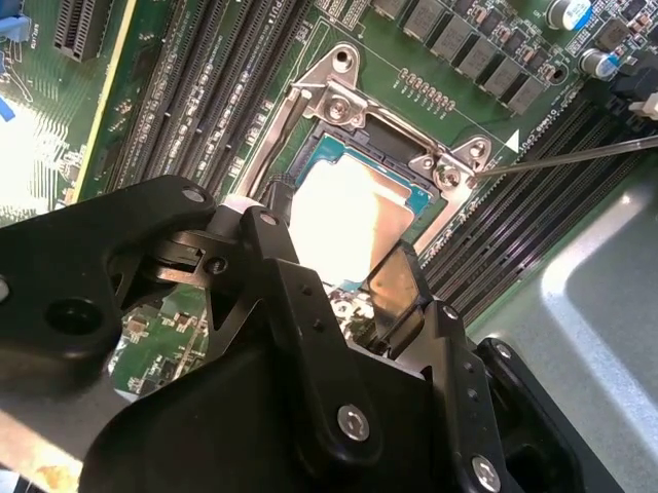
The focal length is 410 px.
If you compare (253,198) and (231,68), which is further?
(253,198)

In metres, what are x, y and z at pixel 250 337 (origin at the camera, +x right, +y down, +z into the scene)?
(-0.017, 0.020, 0.087)

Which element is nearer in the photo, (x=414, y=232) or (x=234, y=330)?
(x=234, y=330)

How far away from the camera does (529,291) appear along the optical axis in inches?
6.97

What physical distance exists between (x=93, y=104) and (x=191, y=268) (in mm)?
69

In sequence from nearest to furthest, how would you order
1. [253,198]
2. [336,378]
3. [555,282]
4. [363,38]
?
[336,378] → [363,38] → [253,198] → [555,282]

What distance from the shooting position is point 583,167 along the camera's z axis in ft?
0.481

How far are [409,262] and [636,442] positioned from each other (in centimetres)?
8.7

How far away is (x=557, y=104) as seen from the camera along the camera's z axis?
13.4cm

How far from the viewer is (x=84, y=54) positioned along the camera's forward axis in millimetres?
111

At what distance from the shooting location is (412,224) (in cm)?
15.4

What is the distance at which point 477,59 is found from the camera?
0.121 m

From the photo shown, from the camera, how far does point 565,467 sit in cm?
8.5

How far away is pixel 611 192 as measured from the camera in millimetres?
155

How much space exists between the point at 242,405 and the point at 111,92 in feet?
0.262

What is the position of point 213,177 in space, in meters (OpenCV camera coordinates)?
(-0.040, -0.024, 0.141)

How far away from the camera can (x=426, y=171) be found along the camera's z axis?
0.143 meters

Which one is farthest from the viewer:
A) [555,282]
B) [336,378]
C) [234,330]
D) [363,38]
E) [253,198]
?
[555,282]

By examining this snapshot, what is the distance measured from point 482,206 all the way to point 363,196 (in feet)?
0.159

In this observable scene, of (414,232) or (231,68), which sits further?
(414,232)

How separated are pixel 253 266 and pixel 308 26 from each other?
7.2cm

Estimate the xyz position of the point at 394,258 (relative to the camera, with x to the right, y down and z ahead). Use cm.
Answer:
(2.5, 0.5, 15.1)

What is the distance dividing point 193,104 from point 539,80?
0.109 metres
